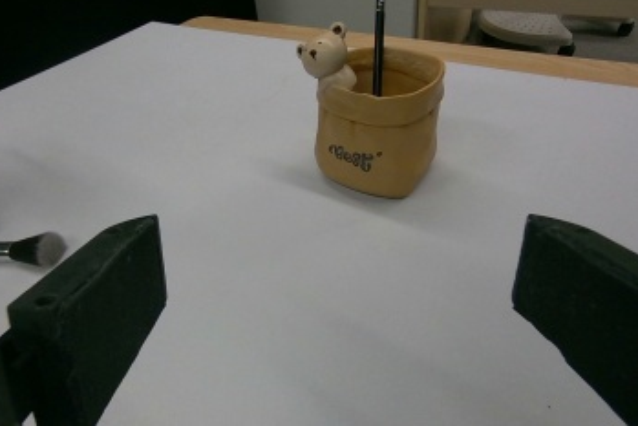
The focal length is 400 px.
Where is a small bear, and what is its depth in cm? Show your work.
Location: (324, 52)
Endpoints: (302, 63), (347, 54)
Size in the image = sqrt((347 - 302)^2 + (63 - 54)^2) = 46 px
Real size: about 2.6 cm
Depth = focal length * real size / size in the image = 400 * 2.6 / 46 = 22.6 cm
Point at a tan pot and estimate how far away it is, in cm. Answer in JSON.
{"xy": [375, 149], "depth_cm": 24.2}
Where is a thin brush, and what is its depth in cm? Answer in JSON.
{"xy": [37, 251], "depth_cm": 25.5}
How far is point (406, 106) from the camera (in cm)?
22.1
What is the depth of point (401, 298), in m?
0.212
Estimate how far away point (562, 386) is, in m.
0.169
